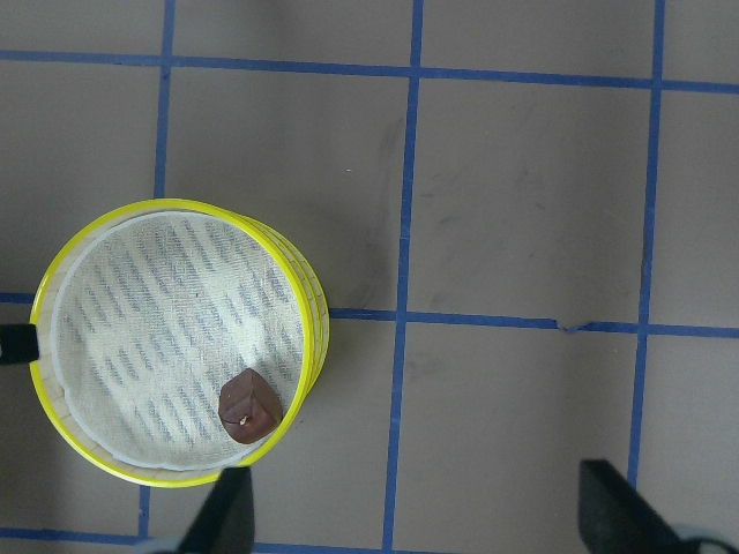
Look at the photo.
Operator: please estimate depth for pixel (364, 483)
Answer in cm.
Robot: That's 52.9 cm.
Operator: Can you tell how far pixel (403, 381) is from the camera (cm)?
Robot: Roughly 52.7 cm from the viewpoint.
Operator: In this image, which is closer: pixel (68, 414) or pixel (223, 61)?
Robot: Pretty sure it's pixel (68, 414).
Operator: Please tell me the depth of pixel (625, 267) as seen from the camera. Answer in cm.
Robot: I'd say 52.3 cm.
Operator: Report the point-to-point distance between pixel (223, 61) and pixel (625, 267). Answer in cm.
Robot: About 44.2 cm, straight-line.
